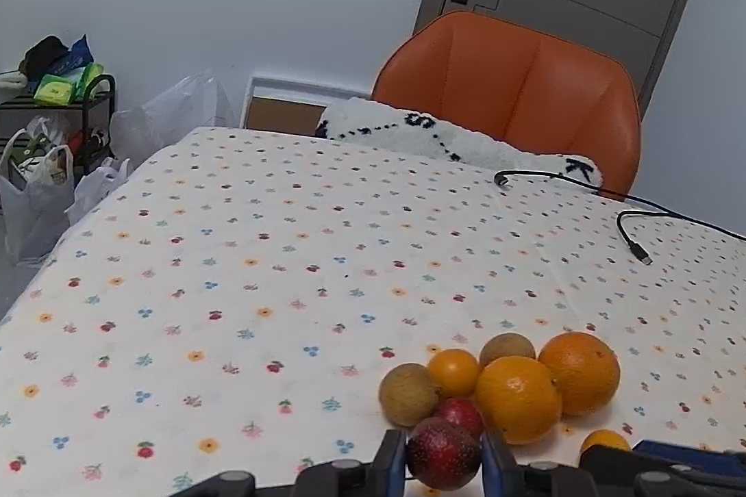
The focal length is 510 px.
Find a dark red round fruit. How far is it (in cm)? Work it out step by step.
Location: (442, 452)
Edges: (428, 485), (456, 426)
Apparent span = sqrt((456 - 428)^2 + (485 - 426)^2) = 65 px
Real span ≈ 1.9 cm
Distance = focal length * real span / apparent span = 510 * 1.9 / 65 = 14.9 cm
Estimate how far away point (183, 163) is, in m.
0.36
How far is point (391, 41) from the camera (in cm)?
145.2
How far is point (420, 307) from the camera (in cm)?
28.6
